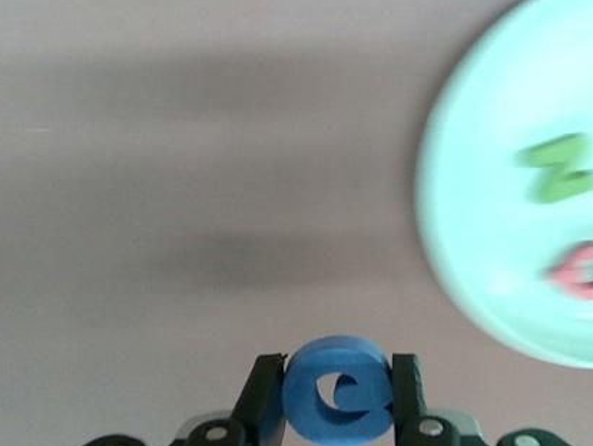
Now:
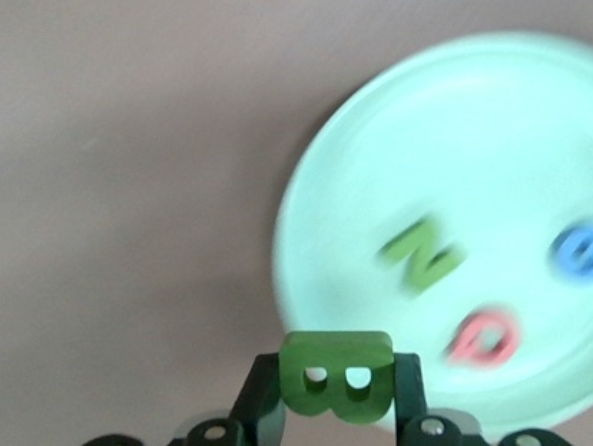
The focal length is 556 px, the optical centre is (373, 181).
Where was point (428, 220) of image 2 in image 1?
[579, 138]
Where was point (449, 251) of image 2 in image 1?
[587, 174]
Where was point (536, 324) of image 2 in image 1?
out of view
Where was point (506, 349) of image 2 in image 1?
out of view
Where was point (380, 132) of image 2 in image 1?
[564, 31]
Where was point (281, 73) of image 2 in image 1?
out of view
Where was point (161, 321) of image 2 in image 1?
[287, 165]
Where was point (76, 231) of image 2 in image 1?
[235, 49]
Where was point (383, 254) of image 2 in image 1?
[525, 156]
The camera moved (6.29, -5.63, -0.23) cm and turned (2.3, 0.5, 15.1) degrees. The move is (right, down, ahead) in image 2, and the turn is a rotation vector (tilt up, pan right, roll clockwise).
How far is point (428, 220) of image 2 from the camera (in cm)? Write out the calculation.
Match in image 1: (579, 138)
Lens distortion: small
With the camera's turn undone = (579, 138) rotated by (-2.3, -0.5, -15.1) degrees = (557, 109)
Disparity in x = 557 − 428 = 129 px
Pixels from centre = 557 − 373 = 184 px
Depth = (focal length × move right − pixels from centre × move ahead) ÷ disparity = (556 × 6.29 − 184 × (-0.23)) ÷ 129 = (3497.24 − (-42.32)) ÷ 129 = 3539.56 ÷ 129 = 27.4 cm
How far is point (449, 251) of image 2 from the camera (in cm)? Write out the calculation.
Match in image 1: (587, 174)
Lens distortion: small
With the camera's turn undone = (587, 174) rotated by (-2.3, -0.5, -15.1) degrees = (575, 141)
Disparity in x = 575 − 449 = 126 px
Pixels from centre = 575 − 373 = 202 px
Depth = (focal length × move right − pixels from centre × move ahead) ÷ disparity = (556 × 6.29 − 202 × (-0.23)) ÷ 126 = (3497.24 − (-46.46)) ÷ 126 = 3543.7 ÷ 126 = 28.1 cm
